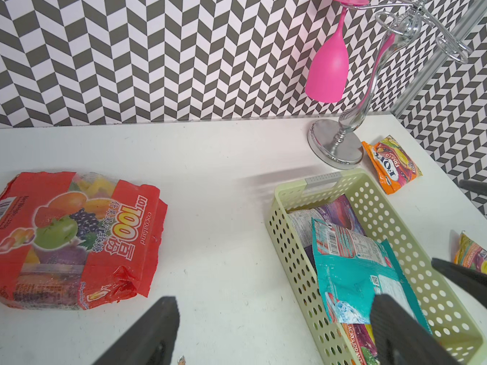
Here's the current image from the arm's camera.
Query: In the wrist camera image, does the pale green perforated plastic basket at x=306, y=193 need to be moved right or left to be at the red bag at x=64, y=244?
Result: left
Query: Which side of the image would the red bag at x=64, y=244 move toward on its way to the teal candy bag at x=359, y=271, the left or the right?
Result: right
Query: Is the red bag at x=64, y=244 farther from or closer to the camera than the pale green perforated plastic basket at x=306, y=193? State which.
Result: closer
Query: Direction in the image for moving the teal candy bag at x=359, y=271 to the pale green perforated plastic basket at x=306, y=193? Answer up or down.
Result: up
